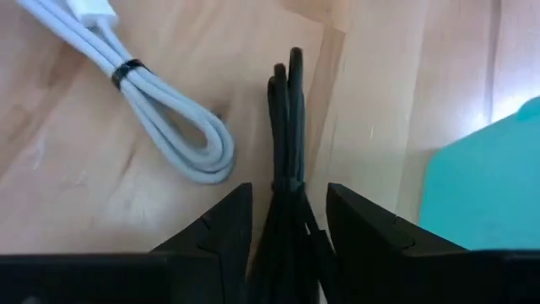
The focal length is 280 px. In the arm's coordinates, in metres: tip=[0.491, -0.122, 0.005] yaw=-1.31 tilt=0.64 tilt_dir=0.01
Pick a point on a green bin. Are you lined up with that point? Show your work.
Green bin: pixel (488, 186)
Spot straight below the gripper: (293, 197)
Error right in the image ≈ 0.068 m
Error up in the image ≈ 0.004 m
Image right, in the arm's axes = (cos(yaw), sin(yaw)) = (cos(-1.31), sin(-1.31)) = (0.258, -0.966)
Image up, in the arm's axes = (-sin(yaw), cos(yaw)) = (0.966, 0.258)
Move = error right × image right + error up × image up = 0.068 × (0.258, -0.966) + 0.004 × (0.966, 0.258) = (0.021, -0.065) m
New position = tip + move = (0.491, -0.122) + (0.021, -0.065) = (0.512, -0.187) m
Length of the move = √(0.021² + (-0.065)²) = 0.068 m
Lined up (within 0.02 m)? 0.068 ≥ 0.02, so no
